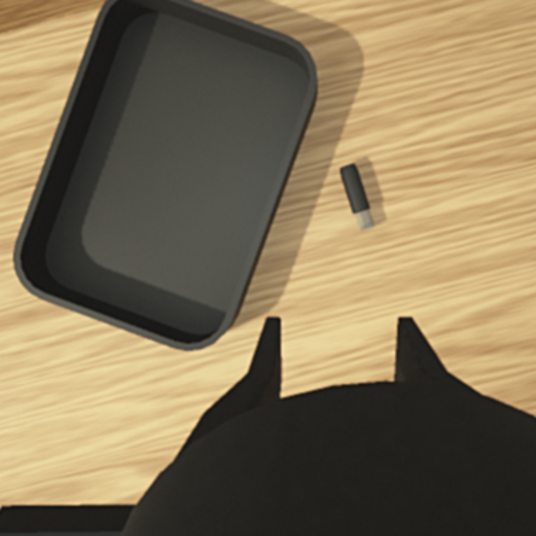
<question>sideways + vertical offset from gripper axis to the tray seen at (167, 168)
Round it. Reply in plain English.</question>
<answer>12 cm to the left and 3 cm up to line up with the tray.</answer>
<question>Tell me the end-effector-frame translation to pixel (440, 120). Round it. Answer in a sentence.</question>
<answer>Move the gripper 10 cm to the right, 7 cm up and 26 cm forward.</answer>
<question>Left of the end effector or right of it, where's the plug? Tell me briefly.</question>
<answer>Right, judging by the image.</answer>
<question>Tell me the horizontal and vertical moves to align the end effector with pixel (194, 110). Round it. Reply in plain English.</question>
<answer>10 cm to the left and 7 cm up in the gripper's own frame.</answer>
